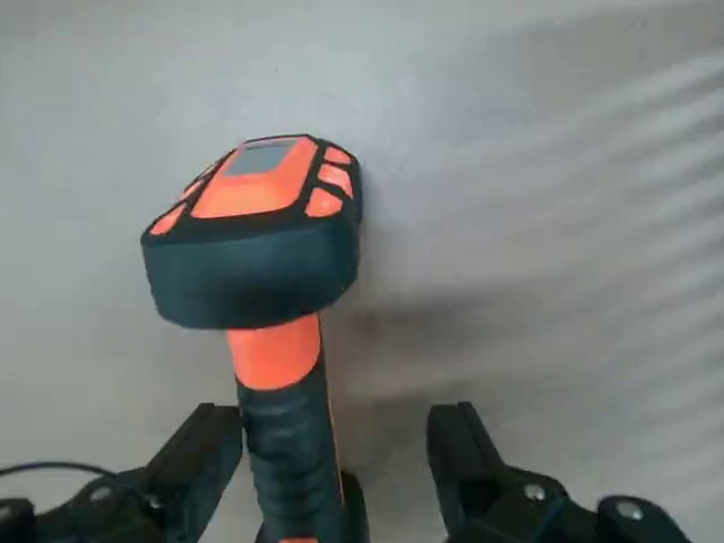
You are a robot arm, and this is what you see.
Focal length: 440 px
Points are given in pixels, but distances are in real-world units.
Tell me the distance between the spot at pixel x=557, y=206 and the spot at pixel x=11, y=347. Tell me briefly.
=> Approximately 28.0 centimeters.
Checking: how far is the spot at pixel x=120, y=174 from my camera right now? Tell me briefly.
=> It's roughly 20.8 centimeters from the lens.
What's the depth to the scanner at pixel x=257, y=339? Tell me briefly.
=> About 13.9 centimeters.
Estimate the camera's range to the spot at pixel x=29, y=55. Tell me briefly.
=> 20.2 centimeters or so.
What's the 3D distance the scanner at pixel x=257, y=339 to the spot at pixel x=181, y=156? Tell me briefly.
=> About 11.6 centimeters, straight-line.
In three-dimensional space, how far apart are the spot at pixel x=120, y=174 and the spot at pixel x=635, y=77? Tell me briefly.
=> That's roughly 24.7 centimeters.
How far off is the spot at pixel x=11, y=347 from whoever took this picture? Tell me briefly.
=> Looks like 21.9 centimeters.
